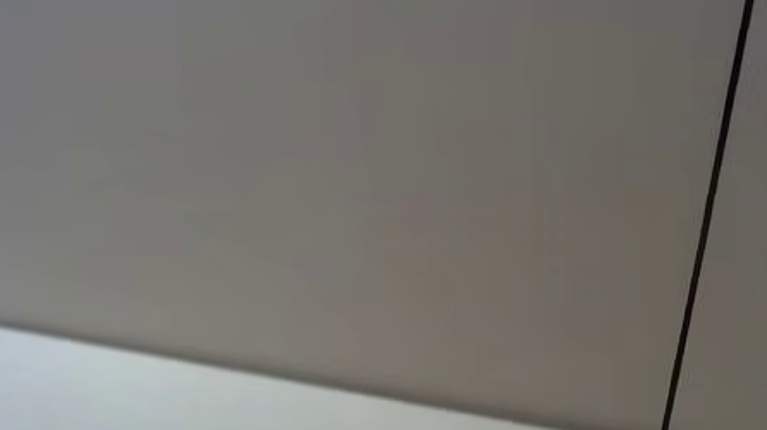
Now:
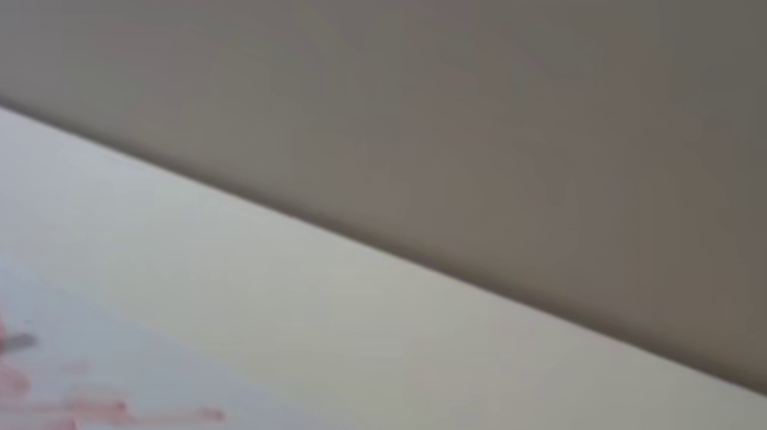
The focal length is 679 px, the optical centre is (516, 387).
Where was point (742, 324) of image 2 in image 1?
[571, 388]
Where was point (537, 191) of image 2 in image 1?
[405, 319]
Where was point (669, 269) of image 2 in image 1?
[511, 358]
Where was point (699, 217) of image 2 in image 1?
[520, 318]
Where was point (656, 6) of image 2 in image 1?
[455, 187]
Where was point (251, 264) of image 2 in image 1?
[198, 409]
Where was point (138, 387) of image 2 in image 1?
out of view
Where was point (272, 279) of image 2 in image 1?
[215, 417]
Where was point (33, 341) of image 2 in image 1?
out of view
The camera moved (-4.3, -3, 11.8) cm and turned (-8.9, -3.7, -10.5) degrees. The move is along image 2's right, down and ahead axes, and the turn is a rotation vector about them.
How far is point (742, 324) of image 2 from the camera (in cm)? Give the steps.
Match in image 1: (571, 388)
Lens distortion: small
Without the rotation = (571, 388) rotated by (8.9, 3.7, 10.5) degrees = (625, 296)
Parallax in x = 625 - 742 = -117 px
Pixels from centre = 625 - 516 = 109 px
Depth = (focal length × move right - pixels from centre × move ahead) / parallax = (679 × (-4.3) - 109 × 11.8) / (-117) = (-2919.7 - 1286.2) / (-117) = -4205.9 / (-117) = 35.9 cm
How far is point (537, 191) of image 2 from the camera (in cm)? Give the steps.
Match in image 1: (405, 319)
Lens distortion: small
Without the rotation = (405, 319) rotated by (8.9, 3.7, 10.5) degrees = (471, 196)
Parallax in x = 471 - 537 = -66 px
Pixels from centre = 471 - 516 = -45 px
Depth = (focal length × move right - pixels from centre × move ahead) / parallax = (679 × (-4.3) - (-45) × 11.8) / (-66) = (-2919.7 - (-531)) / (-66) = -2388.7 / (-66) = 36.2 cm
